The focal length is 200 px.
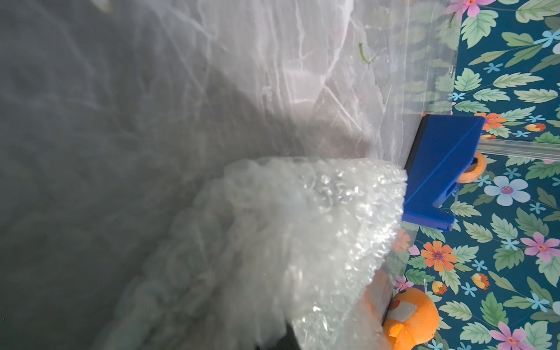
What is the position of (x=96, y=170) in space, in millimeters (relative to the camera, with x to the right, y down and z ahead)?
(-44, -1, 48)

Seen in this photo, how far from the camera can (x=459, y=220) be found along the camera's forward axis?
0.625 meters

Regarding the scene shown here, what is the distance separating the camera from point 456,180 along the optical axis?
257 millimetres

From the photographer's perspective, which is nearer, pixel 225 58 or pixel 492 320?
pixel 225 58

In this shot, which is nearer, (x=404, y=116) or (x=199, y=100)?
(x=199, y=100)

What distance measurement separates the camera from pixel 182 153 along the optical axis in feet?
0.199

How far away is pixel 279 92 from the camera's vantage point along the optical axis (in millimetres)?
82

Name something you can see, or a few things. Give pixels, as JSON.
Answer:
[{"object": "wrap", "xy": [303, 230]}]

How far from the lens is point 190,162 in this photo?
0.063 meters

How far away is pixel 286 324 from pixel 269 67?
87 millimetres

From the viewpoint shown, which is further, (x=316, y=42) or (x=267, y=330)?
(x=316, y=42)

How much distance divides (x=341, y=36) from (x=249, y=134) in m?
0.075

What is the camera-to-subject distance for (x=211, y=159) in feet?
0.221

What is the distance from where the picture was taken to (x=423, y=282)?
25.15 inches

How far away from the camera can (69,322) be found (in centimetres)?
5.0

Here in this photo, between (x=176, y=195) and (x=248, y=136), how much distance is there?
32 millimetres

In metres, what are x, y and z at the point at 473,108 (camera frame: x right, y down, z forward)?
(0.557, -0.174, 0.546)

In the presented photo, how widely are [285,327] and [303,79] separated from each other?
93 millimetres
